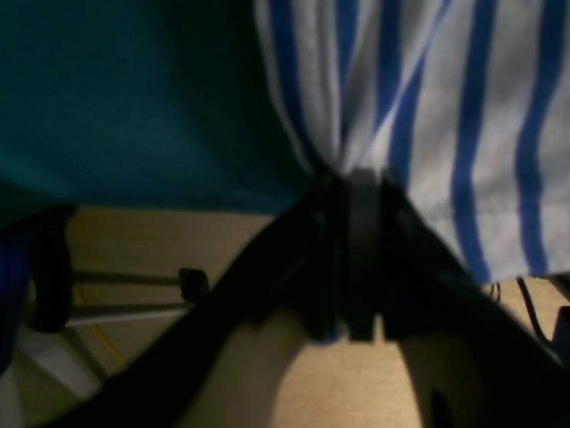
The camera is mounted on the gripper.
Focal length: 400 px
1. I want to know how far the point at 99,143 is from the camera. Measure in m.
Somewhere near 0.145 metres.
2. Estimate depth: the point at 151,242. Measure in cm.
It's 106.5 centimetres away.
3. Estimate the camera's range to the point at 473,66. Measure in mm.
Somewhere near 116 millimetres.
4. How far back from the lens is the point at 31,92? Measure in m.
The depth is 0.143 metres.
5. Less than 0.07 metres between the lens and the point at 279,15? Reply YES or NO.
NO
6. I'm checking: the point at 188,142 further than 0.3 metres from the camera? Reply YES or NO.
NO
